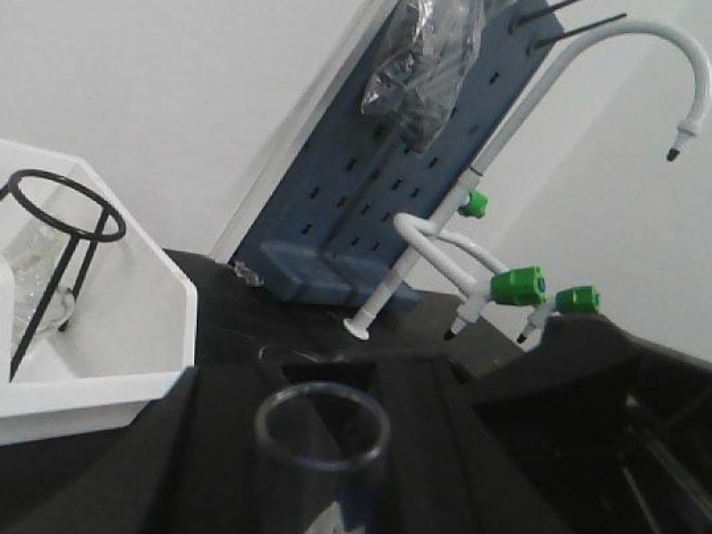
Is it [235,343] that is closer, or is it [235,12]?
[235,12]

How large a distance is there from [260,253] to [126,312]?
1.214 feet

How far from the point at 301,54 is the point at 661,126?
84.4 cm

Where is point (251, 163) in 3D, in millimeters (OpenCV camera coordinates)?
(-131, -129, 801)

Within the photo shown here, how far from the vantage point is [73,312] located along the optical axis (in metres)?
0.502

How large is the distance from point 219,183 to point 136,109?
0.554 ft

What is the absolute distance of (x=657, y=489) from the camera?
207 mm

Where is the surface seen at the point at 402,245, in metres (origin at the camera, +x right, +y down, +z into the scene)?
(0.079, -0.037, 1.140)

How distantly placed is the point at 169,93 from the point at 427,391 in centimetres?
61.1

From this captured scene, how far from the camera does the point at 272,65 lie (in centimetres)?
72.0

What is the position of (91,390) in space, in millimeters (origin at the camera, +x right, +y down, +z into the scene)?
(-161, 75, 389)

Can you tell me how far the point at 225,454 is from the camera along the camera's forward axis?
0.303ft

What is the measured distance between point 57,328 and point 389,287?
0.521m

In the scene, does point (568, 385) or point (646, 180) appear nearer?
point (568, 385)

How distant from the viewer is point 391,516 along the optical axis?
3.26 inches

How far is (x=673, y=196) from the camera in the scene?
1277mm

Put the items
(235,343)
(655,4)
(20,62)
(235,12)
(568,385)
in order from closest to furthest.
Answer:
(568,385), (20,62), (235,12), (235,343), (655,4)

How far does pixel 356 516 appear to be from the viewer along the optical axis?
0.288 ft

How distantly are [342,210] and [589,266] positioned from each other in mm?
648

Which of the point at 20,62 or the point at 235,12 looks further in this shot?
the point at 235,12

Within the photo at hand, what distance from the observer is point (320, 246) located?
97.0cm

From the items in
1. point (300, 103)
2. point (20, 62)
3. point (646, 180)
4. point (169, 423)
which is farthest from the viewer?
point (646, 180)

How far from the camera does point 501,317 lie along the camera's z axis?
1557mm
